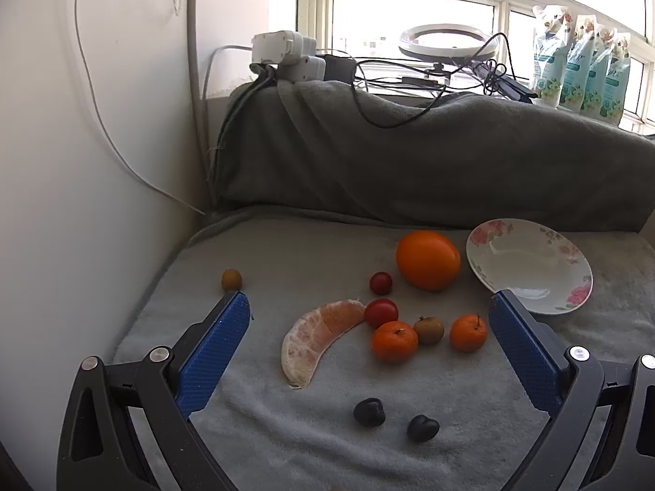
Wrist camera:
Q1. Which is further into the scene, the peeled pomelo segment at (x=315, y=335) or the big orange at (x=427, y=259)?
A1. the big orange

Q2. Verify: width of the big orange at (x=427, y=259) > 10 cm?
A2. nope

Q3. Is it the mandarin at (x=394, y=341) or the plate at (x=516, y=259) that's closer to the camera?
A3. the mandarin

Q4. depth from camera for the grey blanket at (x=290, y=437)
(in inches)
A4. about 6.5 in

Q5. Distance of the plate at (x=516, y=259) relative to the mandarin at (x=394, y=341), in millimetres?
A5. about 222 mm

